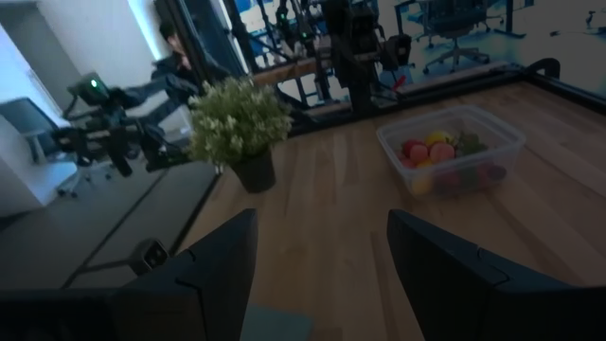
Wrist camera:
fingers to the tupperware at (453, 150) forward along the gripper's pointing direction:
329 millimetres
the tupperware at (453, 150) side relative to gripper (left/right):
Right
